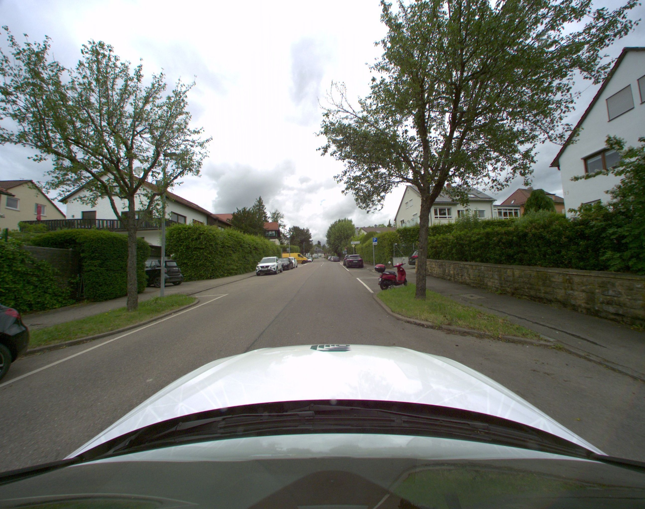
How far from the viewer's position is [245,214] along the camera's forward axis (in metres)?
55.2

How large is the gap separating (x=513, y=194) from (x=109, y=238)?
63831mm

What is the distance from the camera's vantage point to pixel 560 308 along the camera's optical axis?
572cm

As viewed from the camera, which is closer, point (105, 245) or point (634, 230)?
point (634, 230)

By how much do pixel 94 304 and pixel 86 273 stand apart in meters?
1.20

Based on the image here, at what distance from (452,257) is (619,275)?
7.07 m

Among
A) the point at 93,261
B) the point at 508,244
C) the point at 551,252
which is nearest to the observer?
the point at 551,252

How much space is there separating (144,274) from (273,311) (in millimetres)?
8303

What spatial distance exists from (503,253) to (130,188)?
1190 centimetres

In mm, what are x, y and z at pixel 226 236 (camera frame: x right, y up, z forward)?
(-8605, 1398, 20581)

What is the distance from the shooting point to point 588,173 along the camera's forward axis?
541cm

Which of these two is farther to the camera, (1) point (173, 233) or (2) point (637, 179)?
(1) point (173, 233)

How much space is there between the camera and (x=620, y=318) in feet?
15.2

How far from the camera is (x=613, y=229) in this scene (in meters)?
4.50

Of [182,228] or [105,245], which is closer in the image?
[105,245]

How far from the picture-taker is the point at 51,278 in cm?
822

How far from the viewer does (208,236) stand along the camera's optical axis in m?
18.5

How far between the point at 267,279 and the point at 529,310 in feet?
43.9

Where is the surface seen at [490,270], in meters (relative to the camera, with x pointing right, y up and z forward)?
(5.68, -0.59, 8.37)

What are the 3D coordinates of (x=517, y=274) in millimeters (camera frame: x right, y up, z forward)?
(5624, -626, 7117)

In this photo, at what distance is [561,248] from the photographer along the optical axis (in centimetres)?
604

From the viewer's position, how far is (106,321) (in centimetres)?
610

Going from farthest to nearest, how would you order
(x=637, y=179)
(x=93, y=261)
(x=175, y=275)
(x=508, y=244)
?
(x=175, y=275)
(x=93, y=261)
(x=508, y=244)
(x=637, y=179)
